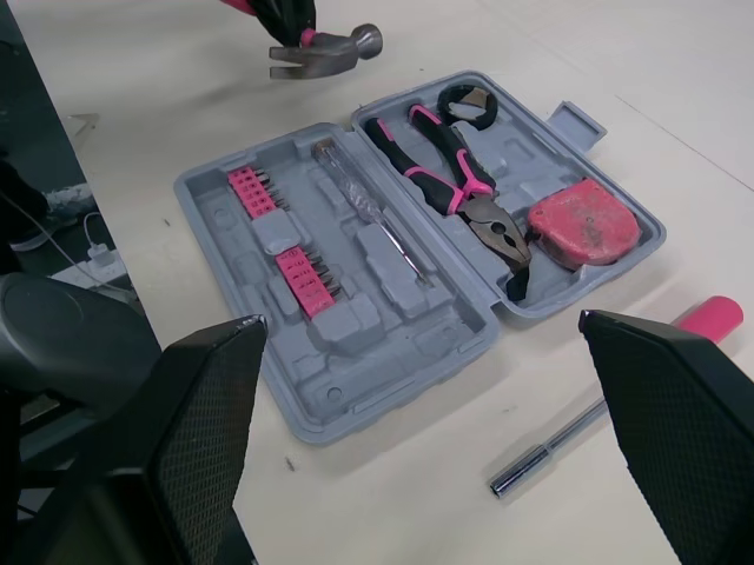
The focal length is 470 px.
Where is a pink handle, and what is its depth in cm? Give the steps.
Pixel: (719, 314)
Edge pixels: (699, 305), (722, 338)
Apparent span = √((722 - 699)² + (338 - 305)²) = 40 px
Real span ≈ 2.1 cm
Depth = focal length × real span / apparent span = 470 × 2.1 / 40 = 24.7 cm
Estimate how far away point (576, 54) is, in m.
0.43
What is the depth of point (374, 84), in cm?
39.3
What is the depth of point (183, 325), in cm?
26.5
